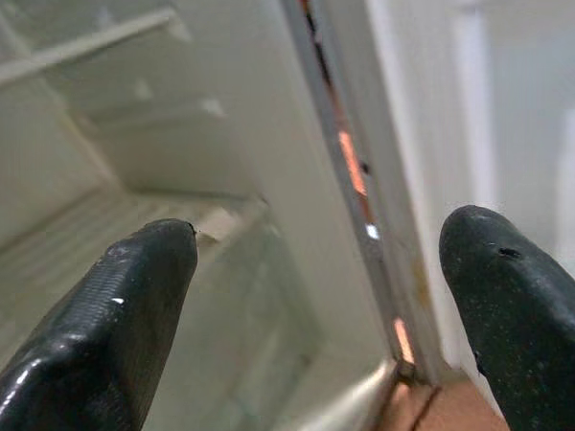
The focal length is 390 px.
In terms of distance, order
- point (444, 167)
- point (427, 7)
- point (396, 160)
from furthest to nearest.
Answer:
1. point (396, 160)
2. point (444, 167)
3. point (427, 7)

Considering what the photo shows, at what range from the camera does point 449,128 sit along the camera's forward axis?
21.0 cm

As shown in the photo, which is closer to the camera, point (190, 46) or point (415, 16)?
point (415, 16)

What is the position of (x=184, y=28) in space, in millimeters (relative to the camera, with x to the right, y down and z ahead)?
(-82, -149, 307)

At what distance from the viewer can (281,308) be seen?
1.451 feet

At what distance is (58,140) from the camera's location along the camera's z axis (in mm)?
483

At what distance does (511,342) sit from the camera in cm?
6.8

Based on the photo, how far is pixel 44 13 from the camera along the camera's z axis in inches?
15.37

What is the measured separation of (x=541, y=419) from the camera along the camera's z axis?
0.062 m

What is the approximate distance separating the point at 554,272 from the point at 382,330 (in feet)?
1.283

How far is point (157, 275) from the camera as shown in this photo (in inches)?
2.94

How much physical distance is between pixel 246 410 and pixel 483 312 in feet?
1.318

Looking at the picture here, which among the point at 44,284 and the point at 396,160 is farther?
the point at 44,284

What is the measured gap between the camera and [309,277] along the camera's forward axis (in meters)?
0.432

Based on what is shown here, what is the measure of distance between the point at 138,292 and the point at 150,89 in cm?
35.3

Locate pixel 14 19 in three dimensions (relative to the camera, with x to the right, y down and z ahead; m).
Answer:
(-0.299, -0.215, 0.426)

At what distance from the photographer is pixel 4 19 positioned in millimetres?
436

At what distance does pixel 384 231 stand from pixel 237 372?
8.51 inches

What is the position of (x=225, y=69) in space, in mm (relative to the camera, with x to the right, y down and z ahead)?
(-50, -118, 311)

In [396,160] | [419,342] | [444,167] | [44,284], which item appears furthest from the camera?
[419,342]

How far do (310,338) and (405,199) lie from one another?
0.268 metres

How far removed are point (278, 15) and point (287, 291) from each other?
28.9 centimetres

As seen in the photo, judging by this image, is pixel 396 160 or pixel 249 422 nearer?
pixel 396 160
